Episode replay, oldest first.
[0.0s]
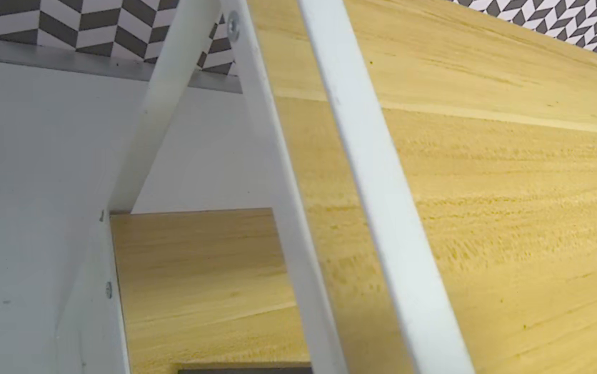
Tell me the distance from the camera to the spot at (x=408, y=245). 9.6 centimetres.
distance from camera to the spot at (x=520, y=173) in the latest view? The spot at (x=520, y=173) in the latest view sits about 16.1 centimetres away.
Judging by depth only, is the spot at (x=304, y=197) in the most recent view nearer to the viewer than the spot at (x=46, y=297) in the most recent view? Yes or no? yes
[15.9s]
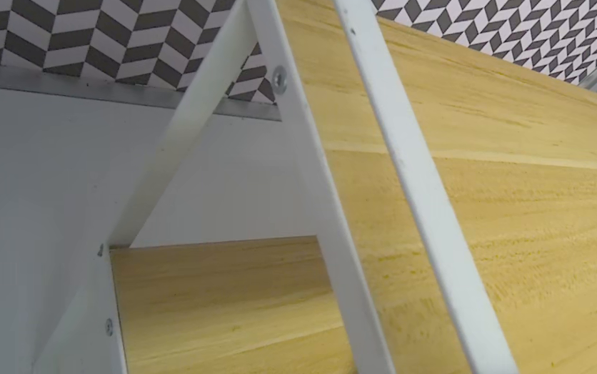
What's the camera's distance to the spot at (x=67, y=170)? Around 48.2 centimetres.
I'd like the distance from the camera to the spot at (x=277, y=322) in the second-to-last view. It's about 28.5 centimetres away.
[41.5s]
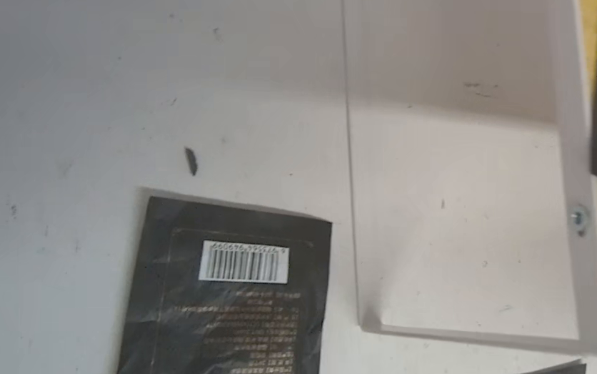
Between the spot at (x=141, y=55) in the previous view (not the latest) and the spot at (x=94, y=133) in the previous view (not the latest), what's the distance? Roughly 7.6 centimetres in a straight line.
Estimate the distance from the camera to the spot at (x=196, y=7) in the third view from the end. It's about 17.0 centimetres away.
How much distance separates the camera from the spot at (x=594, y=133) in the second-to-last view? It's 23.8 centimetres away.
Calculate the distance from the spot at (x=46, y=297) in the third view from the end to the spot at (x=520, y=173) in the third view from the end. Somewhere around 36.4 centimetres.
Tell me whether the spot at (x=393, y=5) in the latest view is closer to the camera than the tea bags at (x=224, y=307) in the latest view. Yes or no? no
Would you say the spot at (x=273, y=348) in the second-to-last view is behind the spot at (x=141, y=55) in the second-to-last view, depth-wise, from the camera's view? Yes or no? no
